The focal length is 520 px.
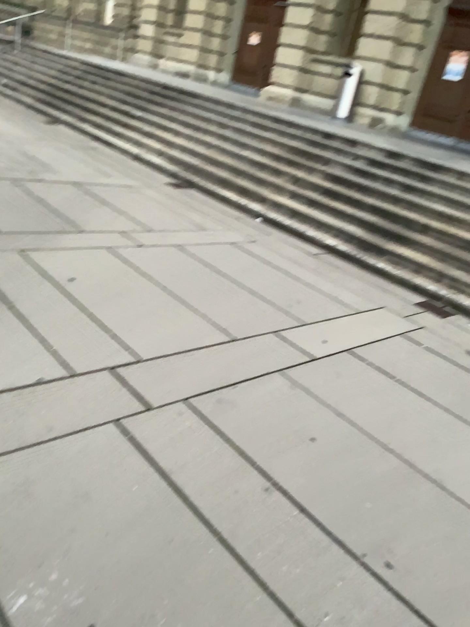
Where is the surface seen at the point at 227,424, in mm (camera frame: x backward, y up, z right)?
(-2580, -582, -32)

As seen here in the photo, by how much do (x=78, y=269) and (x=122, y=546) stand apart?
8.51 feet

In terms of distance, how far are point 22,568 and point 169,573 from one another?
0.46 m

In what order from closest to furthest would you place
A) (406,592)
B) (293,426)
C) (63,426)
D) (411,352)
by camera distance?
(406,592) < (63,426) < (293,426) < (411,352)

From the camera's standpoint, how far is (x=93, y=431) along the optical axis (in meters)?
2.29

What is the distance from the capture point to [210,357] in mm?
3172

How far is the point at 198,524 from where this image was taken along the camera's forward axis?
195 cm

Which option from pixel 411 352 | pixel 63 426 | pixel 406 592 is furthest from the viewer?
pixel 411 352

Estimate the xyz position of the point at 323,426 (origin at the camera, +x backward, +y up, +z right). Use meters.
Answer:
(-2.76, -0.63, 0.47)

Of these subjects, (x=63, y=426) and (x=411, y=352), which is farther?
(x=411, y=352)

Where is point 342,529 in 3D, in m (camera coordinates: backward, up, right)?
(-2.10, -0.90, 0.44)

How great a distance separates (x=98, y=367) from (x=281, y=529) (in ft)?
4.26

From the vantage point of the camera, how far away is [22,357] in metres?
2.70

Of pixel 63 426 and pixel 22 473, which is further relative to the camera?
pixel 63 426

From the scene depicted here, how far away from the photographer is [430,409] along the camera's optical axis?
126 inches

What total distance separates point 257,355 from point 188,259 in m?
1.69

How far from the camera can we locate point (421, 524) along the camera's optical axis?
7.31ft

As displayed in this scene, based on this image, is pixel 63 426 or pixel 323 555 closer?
pixel 323 555

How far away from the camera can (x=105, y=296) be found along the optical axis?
364 centimetres

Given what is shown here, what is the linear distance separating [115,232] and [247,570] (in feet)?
12.2

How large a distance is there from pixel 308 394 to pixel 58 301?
1721mm

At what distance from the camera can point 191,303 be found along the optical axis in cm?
388

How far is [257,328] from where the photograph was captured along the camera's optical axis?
3.74m
